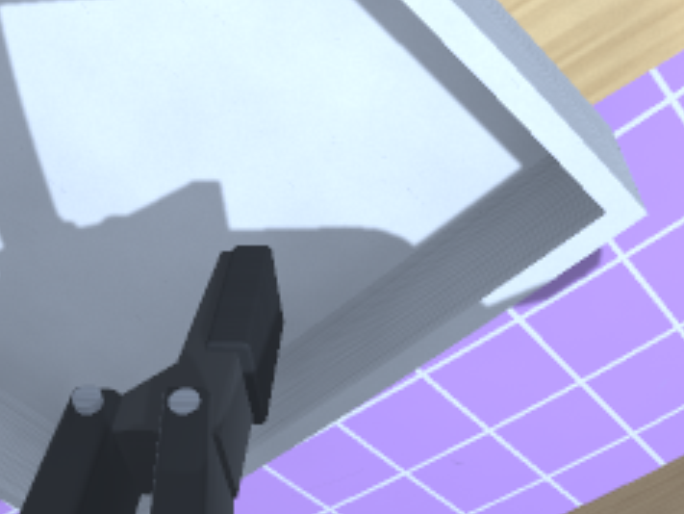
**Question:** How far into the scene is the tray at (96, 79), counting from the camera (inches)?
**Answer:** ~6.7 in.

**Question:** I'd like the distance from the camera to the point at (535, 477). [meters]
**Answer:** ~0.255 m.

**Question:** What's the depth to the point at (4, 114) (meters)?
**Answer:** ~0.176 m.

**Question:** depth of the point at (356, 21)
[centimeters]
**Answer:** ~16.0 cm.

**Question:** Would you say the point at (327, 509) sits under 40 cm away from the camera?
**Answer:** Yes.

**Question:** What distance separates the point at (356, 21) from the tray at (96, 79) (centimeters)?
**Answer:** ~5.6 cm.

